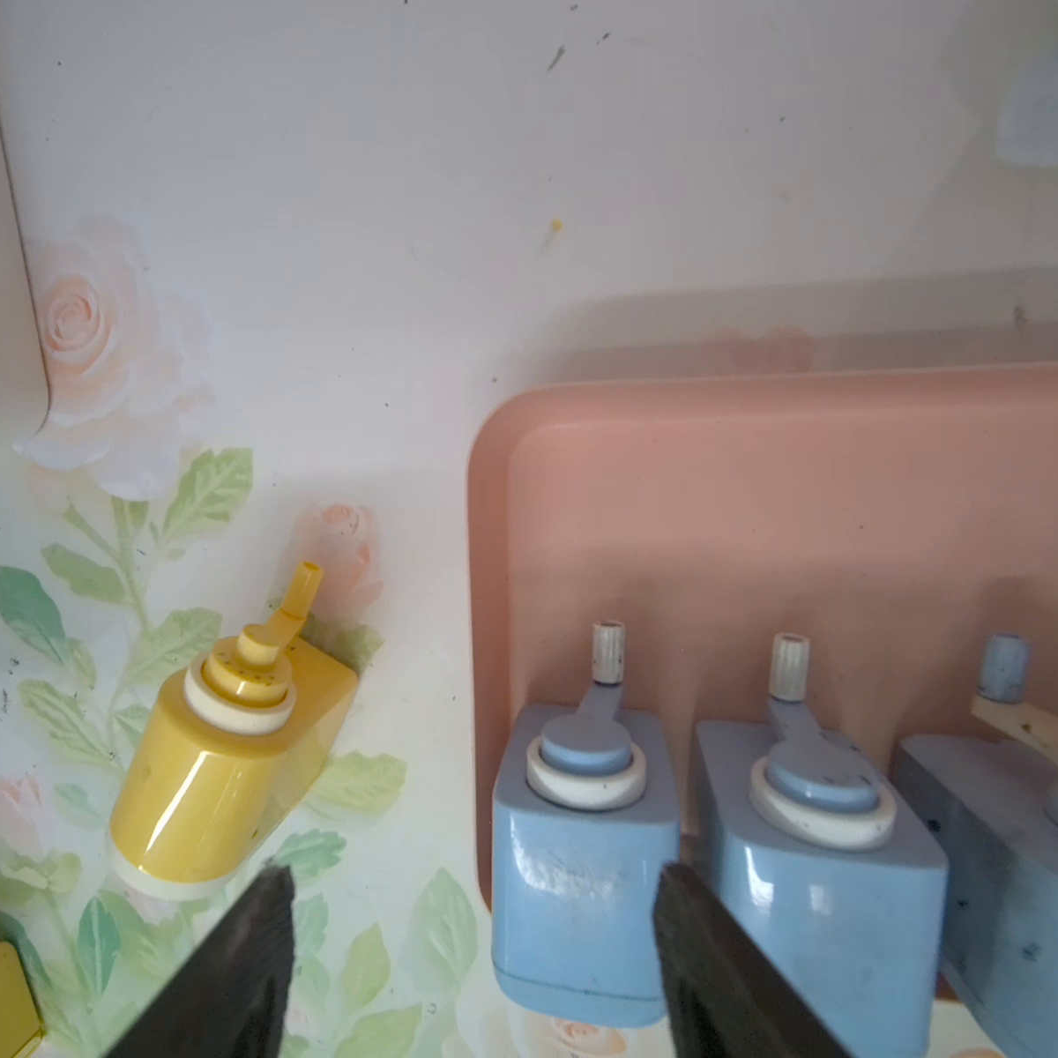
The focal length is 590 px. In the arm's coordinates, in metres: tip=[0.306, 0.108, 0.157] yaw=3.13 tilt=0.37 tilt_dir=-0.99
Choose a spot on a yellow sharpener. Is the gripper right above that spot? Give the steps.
Yellow sharpener: at (245, 721)
Spot straight below the gripper: (554, 628)
Offset right in the picture ≈ -0.090 m
Offset up in the picture ≈ -0.013 m
Picture right, in the arm's axes = (cos(yaw), sin(yaw)) = (cos(3.13), sin(3.13)) = (-1.000, 0.012)
Picture up, in the arm's axes = (-sin(yaw), cos(yaw)) = (-0.012, -1.000)
Move = offset right * picture right + offset up * picture up = -0.090 * (-1.000, 0.012) + (-0.013) * (-0.012, -1.000) = (0.090, 0.012) m
New position = tip + move = (0.306, 0.108) + (0.090, 0.012) = (0.396, 0.120) m
Distance to move = sqrt(0.090^2 + 0.012^2) = 0.091 m
Lined up (within 0.02 m)? 0.091 >= 0.02, so no
